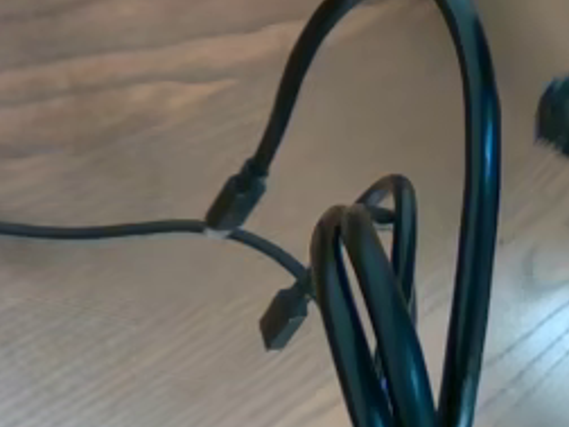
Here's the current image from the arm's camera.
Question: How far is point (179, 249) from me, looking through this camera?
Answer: 35.4 centimeters

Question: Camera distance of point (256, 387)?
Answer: 36.9 centimeters

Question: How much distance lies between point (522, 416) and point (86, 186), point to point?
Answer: 33.3 centimeters

